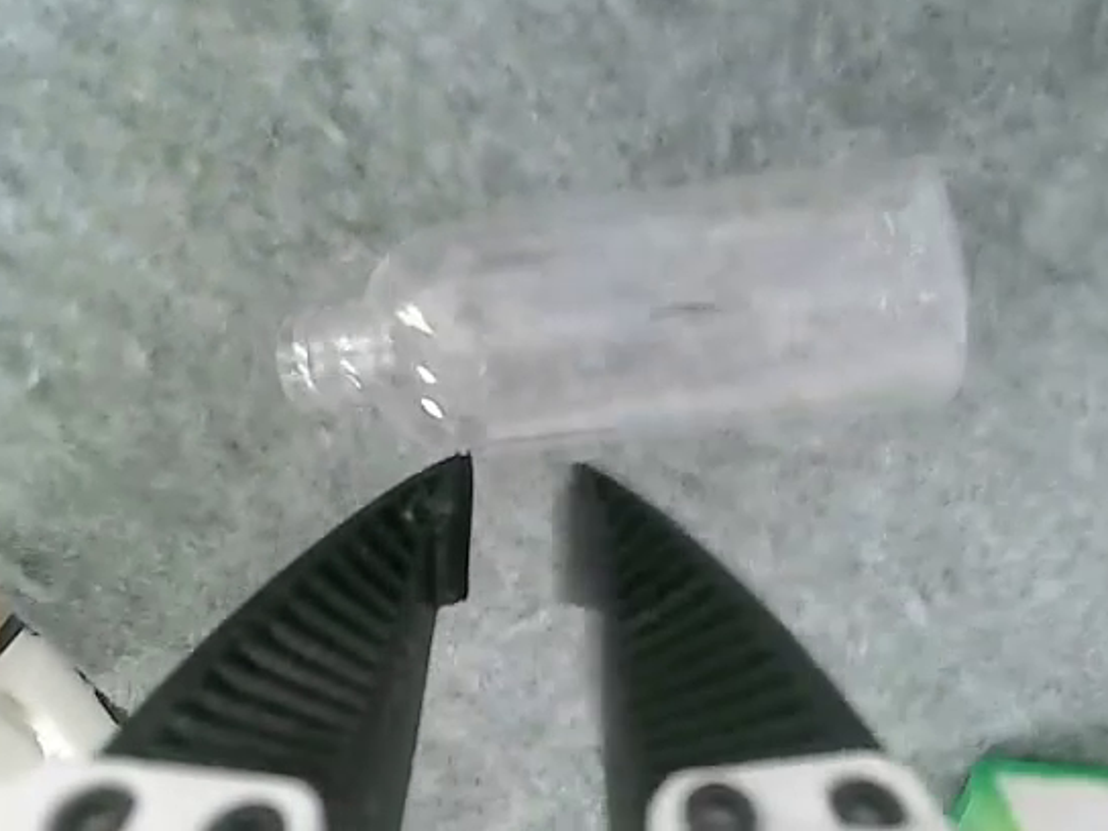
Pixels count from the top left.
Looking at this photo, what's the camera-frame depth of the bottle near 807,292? 180 millimeters
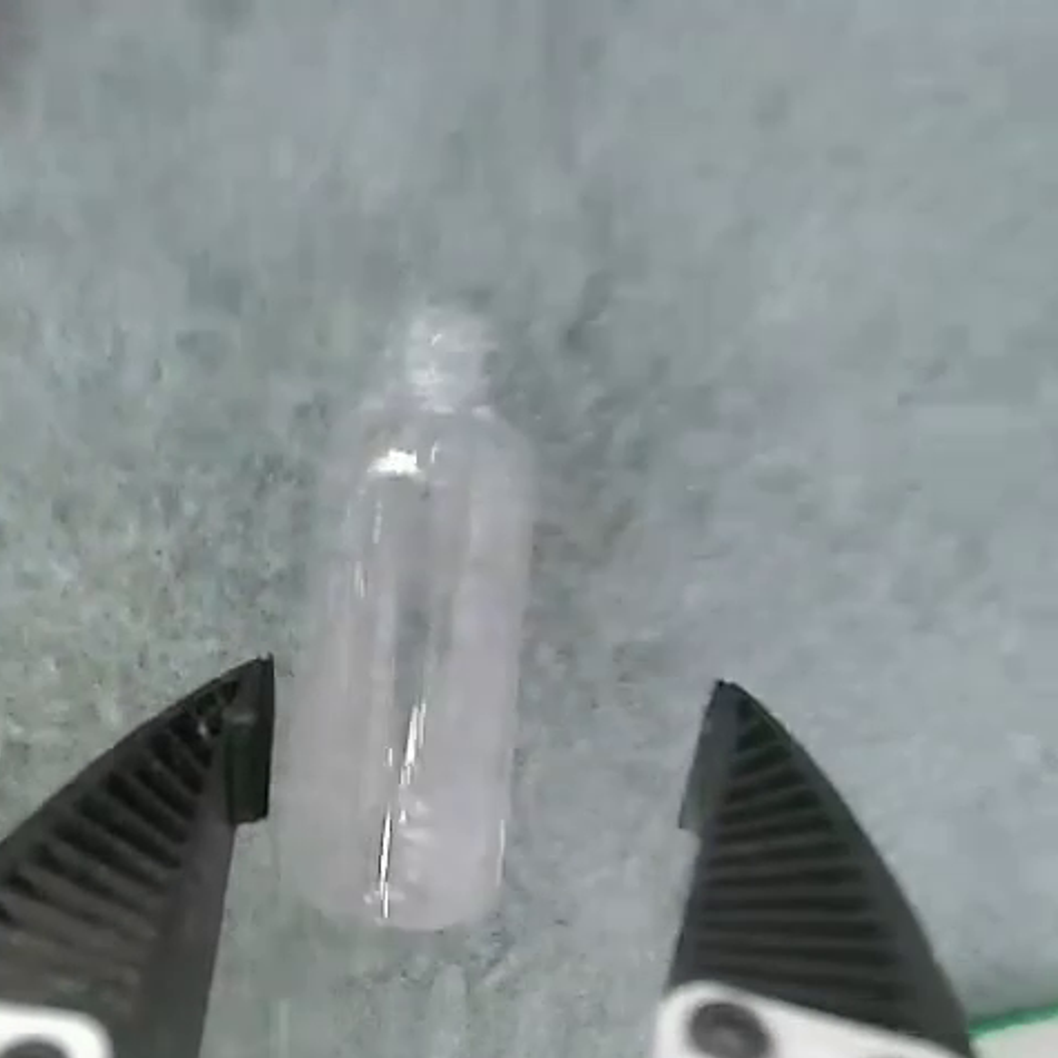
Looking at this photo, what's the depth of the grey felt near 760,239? 262 millimeters
